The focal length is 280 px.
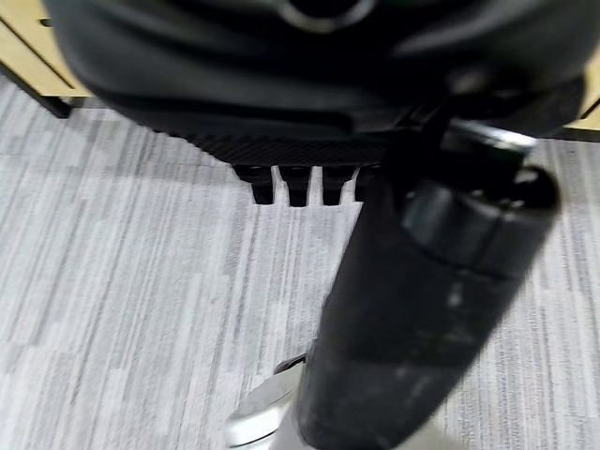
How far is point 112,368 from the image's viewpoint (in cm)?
60.0

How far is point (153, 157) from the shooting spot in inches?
29.61

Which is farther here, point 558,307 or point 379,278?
point 558,307

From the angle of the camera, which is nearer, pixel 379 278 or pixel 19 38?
pixel 379 278

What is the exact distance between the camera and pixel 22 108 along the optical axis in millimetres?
835

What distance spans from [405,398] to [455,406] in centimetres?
60.8

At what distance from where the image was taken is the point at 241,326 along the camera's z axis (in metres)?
0.609

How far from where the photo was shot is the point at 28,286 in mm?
666

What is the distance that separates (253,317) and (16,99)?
1.003 meters

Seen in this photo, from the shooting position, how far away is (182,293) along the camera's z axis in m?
0.639

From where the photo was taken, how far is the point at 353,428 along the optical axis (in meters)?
0.078

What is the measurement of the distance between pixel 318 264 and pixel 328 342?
0.570m

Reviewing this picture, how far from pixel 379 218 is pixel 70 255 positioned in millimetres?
866

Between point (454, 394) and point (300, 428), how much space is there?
1.885 ft

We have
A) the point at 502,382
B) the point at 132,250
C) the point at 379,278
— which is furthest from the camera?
the point at 132,250

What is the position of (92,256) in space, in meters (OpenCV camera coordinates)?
(-0.527, 0.047, 0.679)

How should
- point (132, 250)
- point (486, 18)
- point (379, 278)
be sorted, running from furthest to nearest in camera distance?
point (132, 250)
point (379, 278)
point (486, 18)

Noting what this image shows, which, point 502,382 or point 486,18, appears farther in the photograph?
point 502,382

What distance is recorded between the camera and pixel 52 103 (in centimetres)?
75.5

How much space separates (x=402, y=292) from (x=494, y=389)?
0.655m

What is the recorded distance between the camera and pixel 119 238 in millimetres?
689

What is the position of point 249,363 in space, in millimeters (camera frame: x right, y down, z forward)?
(-131, 261, 587)

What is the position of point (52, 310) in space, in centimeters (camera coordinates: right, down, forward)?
(-59.6, 16.9, 64.5)
